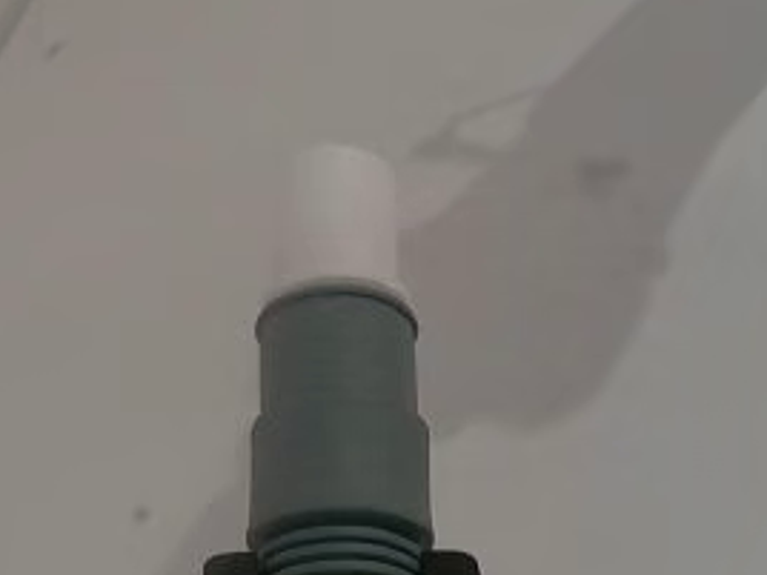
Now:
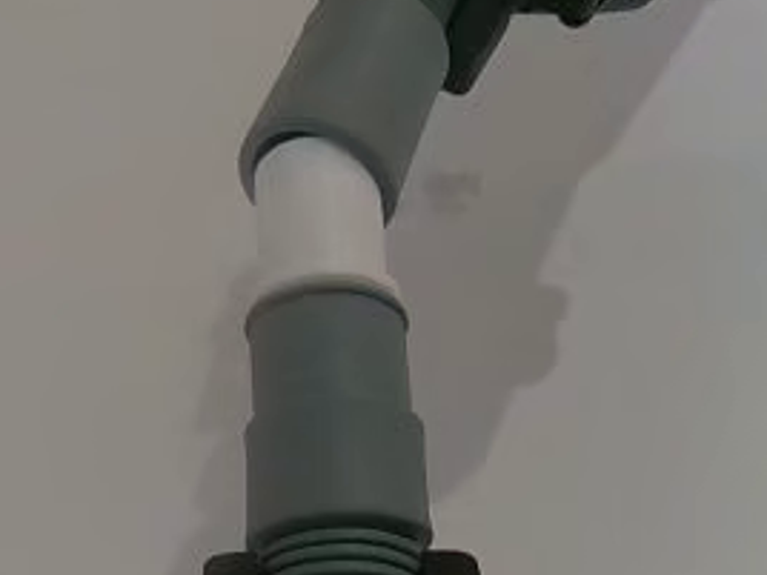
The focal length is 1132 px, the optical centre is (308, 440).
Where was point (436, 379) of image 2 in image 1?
[572, 341]
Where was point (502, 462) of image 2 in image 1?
[628, 420]
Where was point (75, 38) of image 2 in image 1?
[263, 23]
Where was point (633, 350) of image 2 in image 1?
out of view
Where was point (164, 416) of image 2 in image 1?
hidden
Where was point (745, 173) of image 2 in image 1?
out of view
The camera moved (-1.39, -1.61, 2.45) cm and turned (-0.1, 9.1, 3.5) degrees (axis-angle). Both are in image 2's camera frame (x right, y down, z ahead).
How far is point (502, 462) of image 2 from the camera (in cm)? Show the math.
Match in image 1: (628, 420)
Lens distortion: small
With the camera's turn undone = (628, 420) rotated by (0.1, -9.1, -3.5) degrees = (439, 405)
Shift in x = 439 - 502 = -63 px
Pixels from centre = 439 - 308 = 131 px
Depth = (focal length * move right - pixels from centre * move ahead) / shift = (1132 * (-1.39) - 131 * 2.45) / (-63) = (-1573.48 - 320.95) / (-63) = -1894.43 / (-63) = 30.1 cm
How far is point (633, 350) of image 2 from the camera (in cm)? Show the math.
Match in image 1: out of view, so can't triangulate
Depth by eye ≈ 32.1 cm
